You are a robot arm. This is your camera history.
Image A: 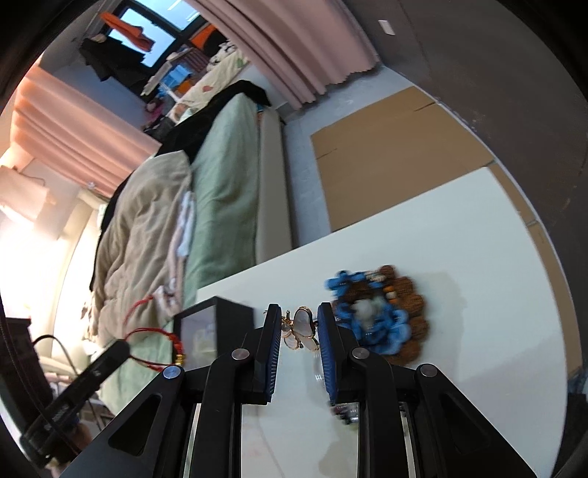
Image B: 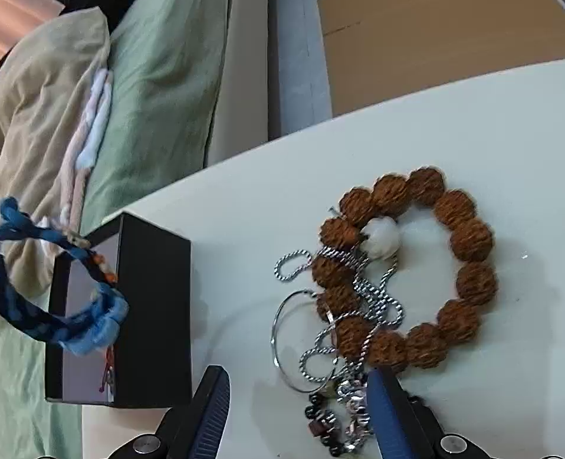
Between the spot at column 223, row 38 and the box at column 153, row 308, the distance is 670 mm.
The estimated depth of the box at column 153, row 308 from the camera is 203 mm.
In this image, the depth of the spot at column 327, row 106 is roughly 850 mm.
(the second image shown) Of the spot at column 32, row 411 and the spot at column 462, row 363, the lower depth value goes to the spot at column 462, row 363.
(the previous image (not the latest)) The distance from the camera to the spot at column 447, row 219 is 166 mm.
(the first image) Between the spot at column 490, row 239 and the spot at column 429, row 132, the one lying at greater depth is the spot at column 429, row 132.
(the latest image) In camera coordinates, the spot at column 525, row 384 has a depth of 113 mm.
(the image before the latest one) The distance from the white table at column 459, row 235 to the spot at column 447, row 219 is 19 mm.
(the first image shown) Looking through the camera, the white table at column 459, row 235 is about 156 mm away.
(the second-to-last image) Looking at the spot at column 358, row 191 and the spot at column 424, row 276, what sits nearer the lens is the spot at column 424, row 276.
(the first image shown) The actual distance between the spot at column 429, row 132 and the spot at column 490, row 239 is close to 825 mm.
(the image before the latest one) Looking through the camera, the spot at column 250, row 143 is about 781 mm away.
